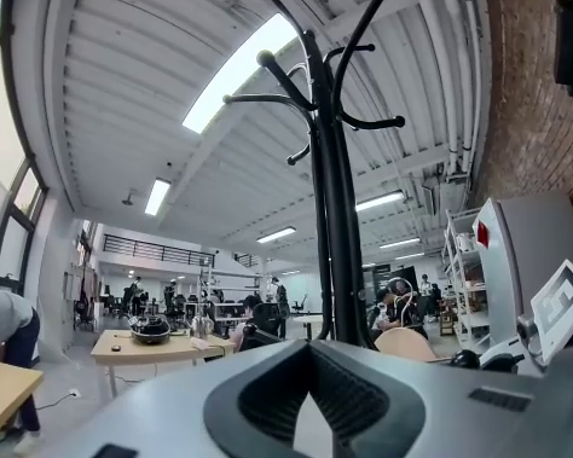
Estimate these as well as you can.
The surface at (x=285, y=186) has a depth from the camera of 310.1 centimetres.
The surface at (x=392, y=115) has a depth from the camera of 172.1 centimetres.
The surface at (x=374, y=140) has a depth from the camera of 209.5 centimetres.
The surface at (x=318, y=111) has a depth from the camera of 26.8 centimetres.
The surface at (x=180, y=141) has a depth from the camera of 204.9 centimetres.
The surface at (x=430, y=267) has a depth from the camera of 373.4 centimetres.
